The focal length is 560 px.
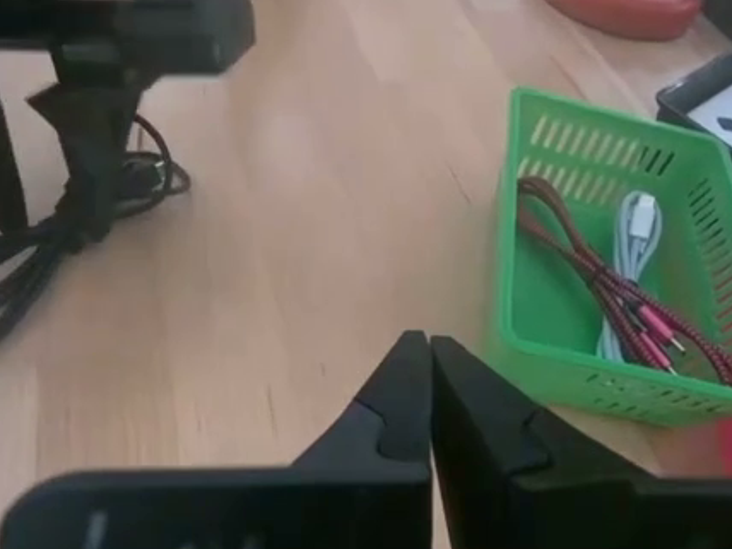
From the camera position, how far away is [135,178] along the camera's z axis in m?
0.26

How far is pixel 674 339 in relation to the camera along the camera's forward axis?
0.23 metres

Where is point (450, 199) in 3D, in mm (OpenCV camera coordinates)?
(46, -41, 300)

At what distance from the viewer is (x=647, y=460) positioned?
0.23 m

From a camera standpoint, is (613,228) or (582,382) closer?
(582,382)

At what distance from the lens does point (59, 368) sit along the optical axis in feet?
0.70

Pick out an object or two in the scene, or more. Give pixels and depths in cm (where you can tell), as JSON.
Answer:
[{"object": "maroon braided cable", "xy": [606, 289]}, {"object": "white cable", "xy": [640, 230]}, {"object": "green slotted plastic basket", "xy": [537, 306], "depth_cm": 26.2}]

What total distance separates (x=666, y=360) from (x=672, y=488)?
224 mm

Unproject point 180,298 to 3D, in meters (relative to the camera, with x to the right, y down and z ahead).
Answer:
(-0.079, 0.010, 0.239)

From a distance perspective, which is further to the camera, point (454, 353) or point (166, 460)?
point (166, 460)

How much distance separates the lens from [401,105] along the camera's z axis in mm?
344

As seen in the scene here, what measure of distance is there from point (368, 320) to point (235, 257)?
2.68 inches

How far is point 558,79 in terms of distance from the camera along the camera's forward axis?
0.39 m

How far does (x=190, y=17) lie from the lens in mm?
173

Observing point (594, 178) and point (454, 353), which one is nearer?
point (454, 353)

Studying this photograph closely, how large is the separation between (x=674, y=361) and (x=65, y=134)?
259mm

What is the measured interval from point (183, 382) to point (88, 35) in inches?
5.07

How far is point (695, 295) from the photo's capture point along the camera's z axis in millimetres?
252
